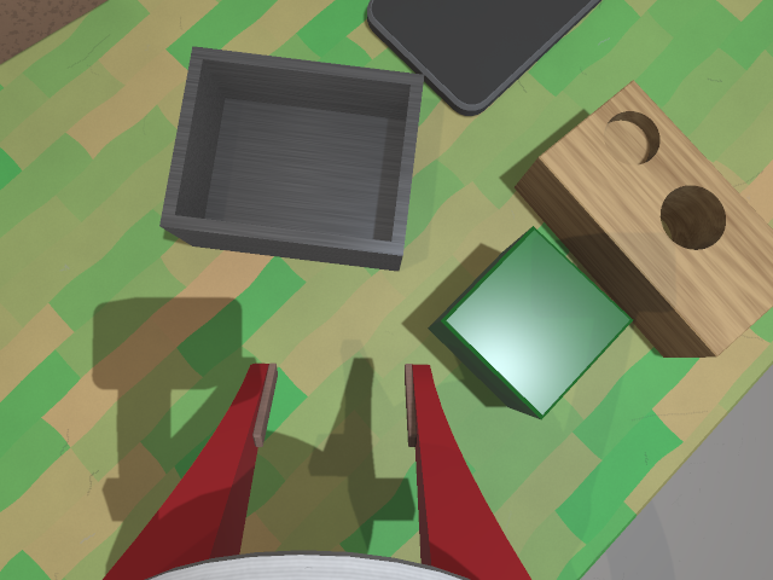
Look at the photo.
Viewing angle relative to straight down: 8 degrees
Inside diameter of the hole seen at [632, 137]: 2.1 cm
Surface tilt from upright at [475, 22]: 90 degrees
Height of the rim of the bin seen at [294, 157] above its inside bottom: 2.9 cm
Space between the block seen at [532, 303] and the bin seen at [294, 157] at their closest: 2.5 cm
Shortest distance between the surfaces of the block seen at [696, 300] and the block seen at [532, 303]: 1.8 cm
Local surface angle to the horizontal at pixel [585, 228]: 90 degrees
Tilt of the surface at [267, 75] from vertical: 0 degrees
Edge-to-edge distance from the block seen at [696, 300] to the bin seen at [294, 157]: 4.5 cm
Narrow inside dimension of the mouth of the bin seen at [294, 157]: 6.1 cm
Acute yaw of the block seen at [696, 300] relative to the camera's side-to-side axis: 50 degrees
